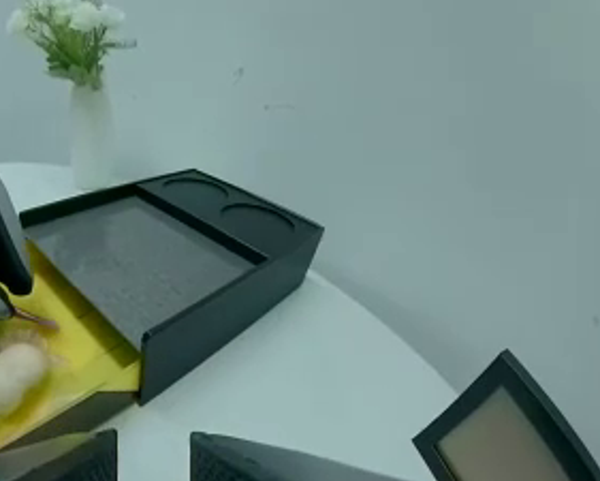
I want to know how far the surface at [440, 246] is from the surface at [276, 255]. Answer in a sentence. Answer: The straight-line distance between the surface at [440, 246] and the surface at [276, 255] is 198 mm.
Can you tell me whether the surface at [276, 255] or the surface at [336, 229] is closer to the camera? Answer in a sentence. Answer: Depth-wise, of the surface at [276, 255] and the surface at [336, 229], the nearer is the surface at [276, 255].
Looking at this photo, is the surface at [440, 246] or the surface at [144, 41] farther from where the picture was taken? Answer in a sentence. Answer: Between the surface at [440, 246] and the surface at [144, 41], the greater distance from the camera belongs to the surface at [144, 41].
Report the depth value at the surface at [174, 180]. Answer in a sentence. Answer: The image puts the surface at [174, 180] at a depth of 387 mm.
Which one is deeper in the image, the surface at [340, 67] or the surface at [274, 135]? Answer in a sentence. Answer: In this photo, of the surface at [274, 135] and the surface at [340, 67], the more distant one is the surface at [274, 135].
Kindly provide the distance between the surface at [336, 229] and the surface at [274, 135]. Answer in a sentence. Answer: The surface at [336, 229] and the surface at [274, 135] are 148 mm apart.
